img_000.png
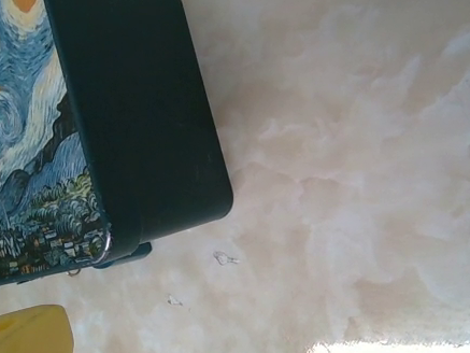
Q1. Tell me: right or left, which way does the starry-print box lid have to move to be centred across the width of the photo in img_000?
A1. right

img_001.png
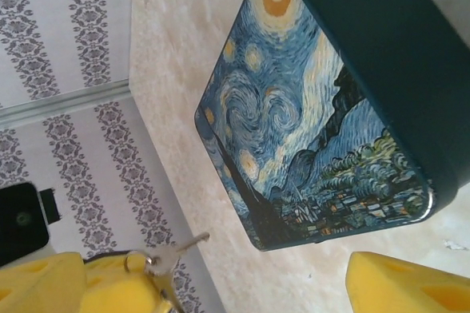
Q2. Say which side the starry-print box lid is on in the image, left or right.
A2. right

